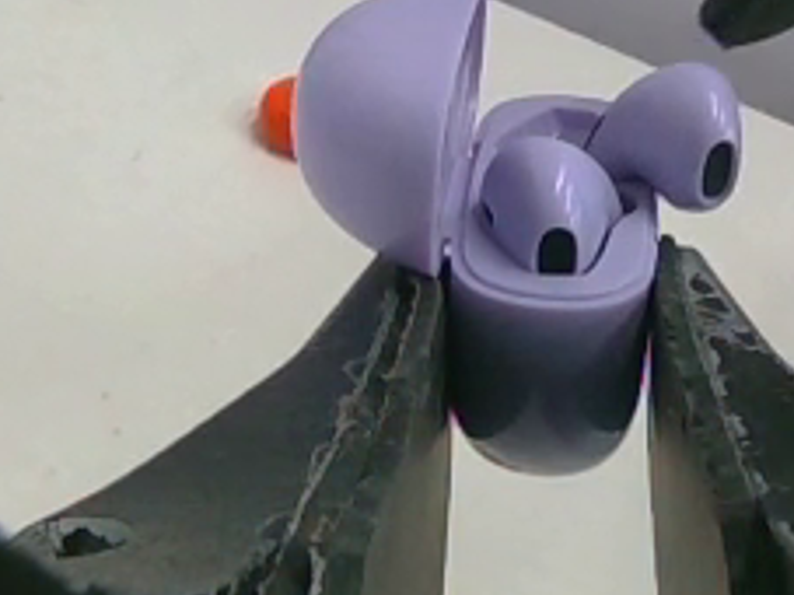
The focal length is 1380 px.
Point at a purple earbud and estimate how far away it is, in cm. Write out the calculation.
Pixel: (669, 134)
Endpoints: (618, 101), (738, 158)
Size in the image = sqrt((738 - 618)^2 + (158 - 101)^2) = 133 px
True size: about 1.4 cm
Distance = focal length * true size / size in the image = 1380 * 1.4 / 133 = 14.5 cm
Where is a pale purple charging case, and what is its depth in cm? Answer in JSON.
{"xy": [390, 134], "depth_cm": 12.8}
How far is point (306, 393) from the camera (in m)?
0.10
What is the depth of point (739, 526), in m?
0.08
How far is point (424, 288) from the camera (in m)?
0.13
